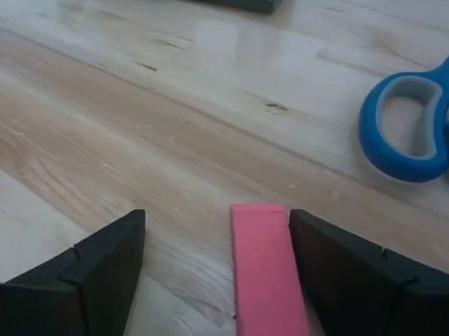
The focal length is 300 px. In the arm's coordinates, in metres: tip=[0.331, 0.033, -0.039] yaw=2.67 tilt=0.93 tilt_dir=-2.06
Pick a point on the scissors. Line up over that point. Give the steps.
Scissors: pixel (428, 87)
Going straight down, the gripper lands at: (219, 221)
Offset right in the picture: about 0.081 m
Offset up in the picture: about 0.047 m
Picture right, in the arm's axes = (cos(yaw), sin(yaw)) = (cos(2.67), sin(2.67)) = (-0.891, 0.454)
Picture up, in the arm's axes = (-sin(yaw), cos(yaw)) = (-0.454, -0.891)
Move = offset right * picture right + offset up * picture up = 0.081 * (-0.891, 0.454) + 0.047 * (-0.454, -0.891) = (-0.094, -0.005) m
Goal = tip + move = (0.331, 0.033) + (-0.094, -0.005) = (0.237, 0.028) m
Distance to move = sqrt((-0.094)^2 + (-0.005)^2) = 0.094 m
Lined up to begin with (within 0.02 m)? 0.094 >= 0.02, so no
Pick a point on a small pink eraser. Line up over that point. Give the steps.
Small pink eraser: pixel (268, 298)
Going straight down, the gripper lands at: (219, 221)
Offset right in the picture: about 0.010 m
Offset up in the picture: about -0.029 m
Picture right, in the arm's axes = (cos(yaw), sin(yaw)) = (cos(2.67), sin(2.67)) = (-0.891, 0.454)
Picture up, in the arm's axes = (-sin(yaw), cos(yaw)) = (-0.454, -0.891)
Move = offset right * picture right + offset up * picture up = 0.010 * (-0.891, 0.454) + (-0.029) * (-0.454, -0.891) = (0.004, 0.030) m
Goal = tip + move = (0.331, 0.033) + (0.004, 0.030) = (0.335, 0.063) m
Distance to move = sqrt(0.004^2 + 0.030^2) = 0.030 m
Lined up to begin with (within 0.02 m)? 0.030 >= 0.02, so no
